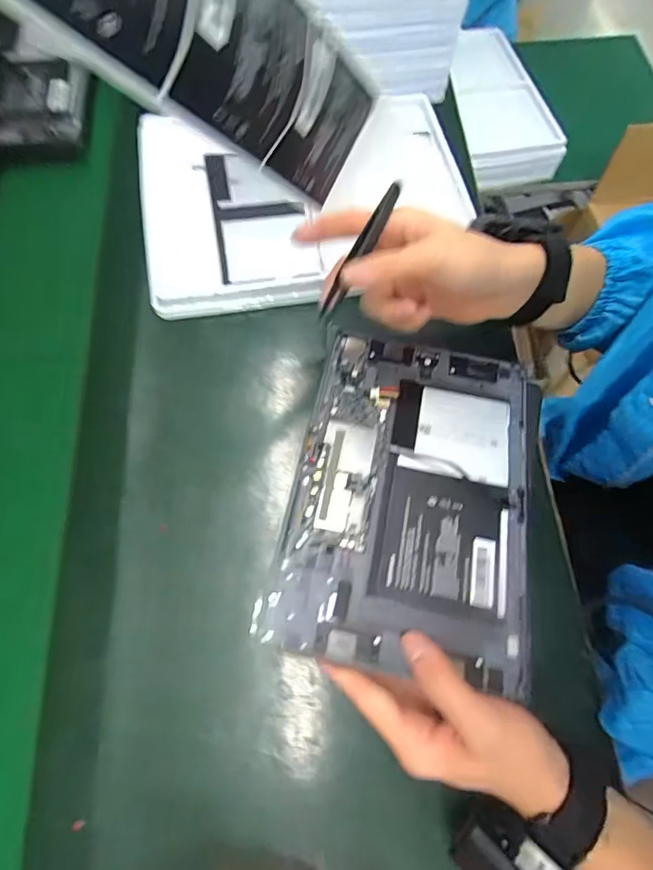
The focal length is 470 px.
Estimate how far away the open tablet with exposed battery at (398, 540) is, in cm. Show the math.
Edge pixels: (455, 352), (388, 673)
Real size across the line of sight ≈ 24.2 cm
Size in pixels = √((455 - 388)² + (673 - 352)²) = 328 px
Distance from the camera = focal length · real size / size in pixels = 470 · 24.2 / 328 = 34.7 cm
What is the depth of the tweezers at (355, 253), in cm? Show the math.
Edge pixels: (401, 184), (320, 317)
Real size across the line of sight ≈ 11.1 cm
Size in pixels = √((401 - 320)² + (317 - 184)²) = 156 px
Distance from the camera = focal length · real size / size in pixels = 470 · 11.1 / 156 = 33.4 cm
